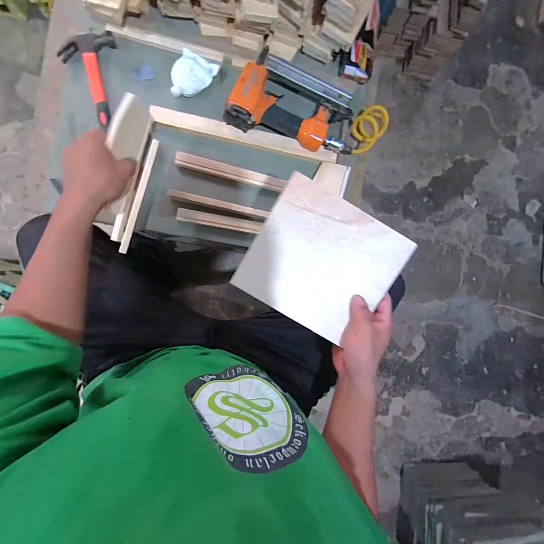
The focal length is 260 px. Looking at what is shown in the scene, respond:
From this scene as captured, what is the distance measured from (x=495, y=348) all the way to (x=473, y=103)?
1.107 m

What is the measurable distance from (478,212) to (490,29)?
793 mm

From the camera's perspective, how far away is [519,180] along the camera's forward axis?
4.387ft

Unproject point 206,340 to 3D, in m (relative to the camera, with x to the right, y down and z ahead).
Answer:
(-0.133, 0.139, 0.517)

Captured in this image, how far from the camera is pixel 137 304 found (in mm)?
494

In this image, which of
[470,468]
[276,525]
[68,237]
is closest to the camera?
[276,525]

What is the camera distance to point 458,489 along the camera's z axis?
3.702 ft

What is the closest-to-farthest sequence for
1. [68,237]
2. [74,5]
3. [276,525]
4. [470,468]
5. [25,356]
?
1. [276,525]
2. [25,356]
3. [68,237]
4. [74,5]
5. [470,468]

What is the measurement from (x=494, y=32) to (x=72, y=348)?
1933 mm

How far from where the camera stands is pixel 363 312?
0.376 metres

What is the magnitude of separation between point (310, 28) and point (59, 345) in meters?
0.693

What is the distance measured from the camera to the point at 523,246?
127.0 centimetres

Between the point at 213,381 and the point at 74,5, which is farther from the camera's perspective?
the point at 74,5

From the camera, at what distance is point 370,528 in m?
0.233

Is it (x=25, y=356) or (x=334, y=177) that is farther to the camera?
(x=334, y=177)

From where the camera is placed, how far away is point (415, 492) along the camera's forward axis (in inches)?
40.32

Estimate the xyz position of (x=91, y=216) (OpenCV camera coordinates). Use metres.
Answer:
(-0.253, -0.077, 0.355)

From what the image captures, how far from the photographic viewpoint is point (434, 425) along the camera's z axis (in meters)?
1.116

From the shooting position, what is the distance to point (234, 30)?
0.534 m

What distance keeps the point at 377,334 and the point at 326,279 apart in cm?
10.7

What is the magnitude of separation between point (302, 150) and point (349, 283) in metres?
0.326

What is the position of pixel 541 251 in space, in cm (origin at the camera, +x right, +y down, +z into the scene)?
(125.2, -9.2, 124.7)

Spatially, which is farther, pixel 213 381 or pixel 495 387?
pixel 495 387
